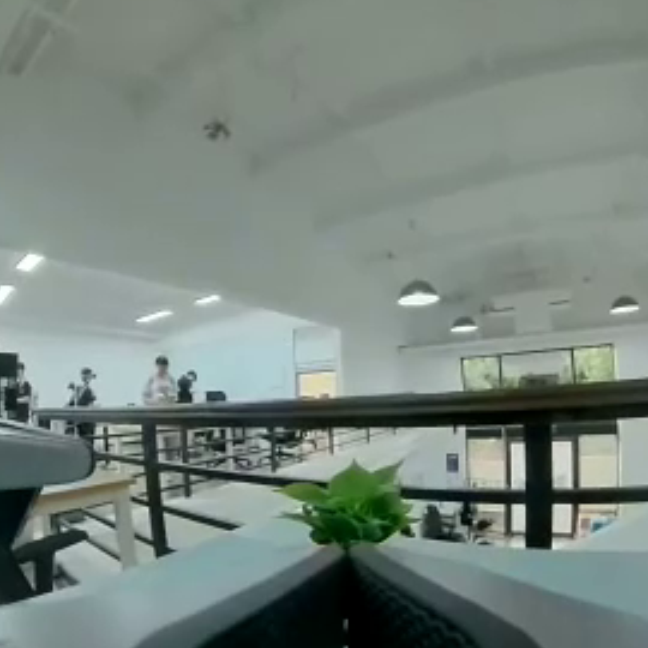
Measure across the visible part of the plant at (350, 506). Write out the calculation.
True span ~ 13.1 cm
Endpoints: (301, 521), (400, 492)
Apparent span = sqrt((400 - 301)**2 + (521 - 492)**2) = 103 px
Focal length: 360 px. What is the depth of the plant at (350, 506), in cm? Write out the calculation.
Distance = focal length * true span / apparent span = 360 * 13.1 / 103 = 45.8 cm
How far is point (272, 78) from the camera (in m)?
2.61
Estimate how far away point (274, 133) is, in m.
3.32
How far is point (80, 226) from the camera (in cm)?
248.3
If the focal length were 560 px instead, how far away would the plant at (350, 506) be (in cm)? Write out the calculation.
Distance = focal length * true span / apparent span = 560 * 13.1 / 103 = 71.2 cm
